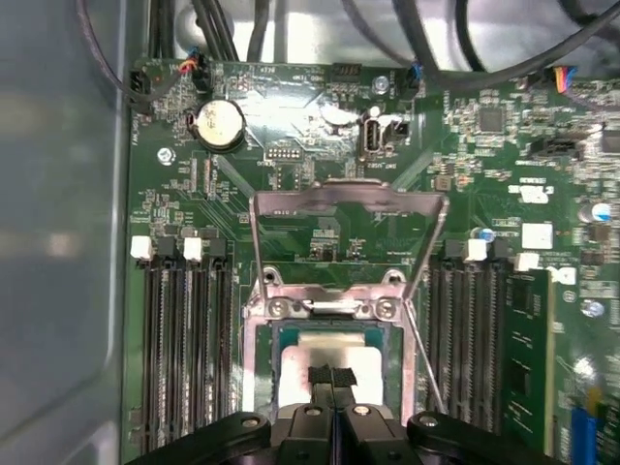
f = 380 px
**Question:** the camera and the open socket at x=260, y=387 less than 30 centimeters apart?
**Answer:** yes

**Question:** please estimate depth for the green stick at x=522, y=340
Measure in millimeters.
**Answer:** about 156 millimeters

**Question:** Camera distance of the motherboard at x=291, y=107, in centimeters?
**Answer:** about 17.3 centimeters

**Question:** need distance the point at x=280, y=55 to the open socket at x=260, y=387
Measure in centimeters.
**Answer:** about 15.7 centimeters

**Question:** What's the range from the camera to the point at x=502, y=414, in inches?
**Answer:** about 6.6 inches

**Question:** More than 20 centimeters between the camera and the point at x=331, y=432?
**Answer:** no

